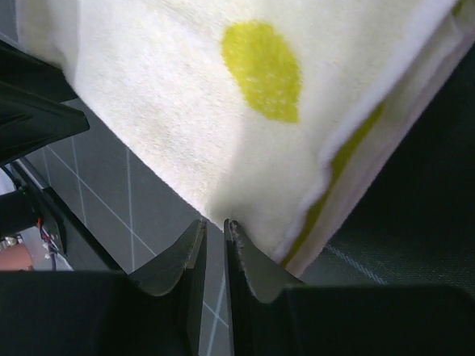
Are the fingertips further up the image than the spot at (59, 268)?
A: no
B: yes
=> B
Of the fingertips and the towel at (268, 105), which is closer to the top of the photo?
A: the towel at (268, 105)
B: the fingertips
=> A
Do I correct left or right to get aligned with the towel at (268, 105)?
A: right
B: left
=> A
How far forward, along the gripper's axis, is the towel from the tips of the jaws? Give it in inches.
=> 0.6 inches.
